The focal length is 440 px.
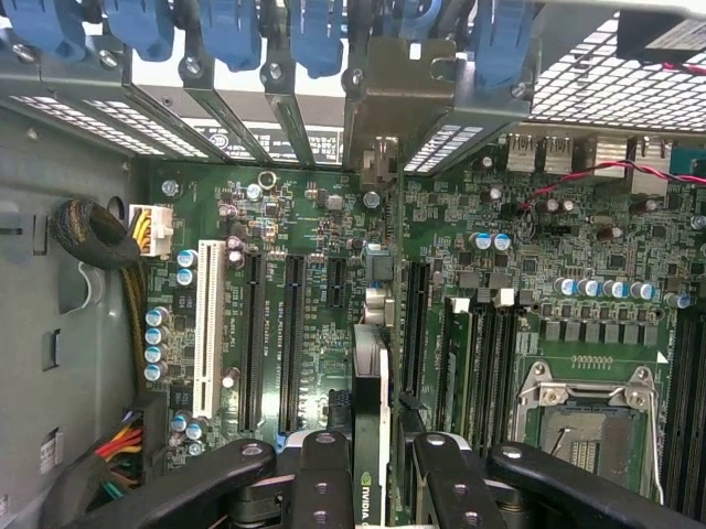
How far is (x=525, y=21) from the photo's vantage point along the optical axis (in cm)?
9.4

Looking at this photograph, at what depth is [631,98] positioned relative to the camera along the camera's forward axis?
149 mm

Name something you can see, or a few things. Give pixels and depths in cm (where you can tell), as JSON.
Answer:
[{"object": "motherboard", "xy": [330, 208], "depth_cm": 21.7}, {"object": "gpu", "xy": [371, 374]}]

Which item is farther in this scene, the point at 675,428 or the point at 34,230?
the point at 675,428

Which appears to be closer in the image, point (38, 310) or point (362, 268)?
point (38, 310)

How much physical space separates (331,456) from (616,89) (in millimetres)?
144

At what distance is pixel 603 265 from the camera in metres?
0.223

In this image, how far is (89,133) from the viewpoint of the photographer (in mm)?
159

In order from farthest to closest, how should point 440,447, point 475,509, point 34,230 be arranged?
point 34,230 > point 440,447 > point 475,509

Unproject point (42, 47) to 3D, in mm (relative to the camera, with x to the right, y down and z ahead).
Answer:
(-71, -51, 99)

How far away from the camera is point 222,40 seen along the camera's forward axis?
3.74 inches

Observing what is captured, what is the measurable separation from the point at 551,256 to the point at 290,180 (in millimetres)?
138

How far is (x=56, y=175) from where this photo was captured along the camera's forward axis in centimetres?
15.6

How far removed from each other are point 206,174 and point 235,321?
0.244 ft

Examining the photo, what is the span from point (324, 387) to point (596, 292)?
0.486 feet

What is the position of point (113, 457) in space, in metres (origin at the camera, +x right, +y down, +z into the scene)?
(-0.102, 0.080, 0.183)

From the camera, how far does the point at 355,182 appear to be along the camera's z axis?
218 mm

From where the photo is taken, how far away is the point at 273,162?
211mm
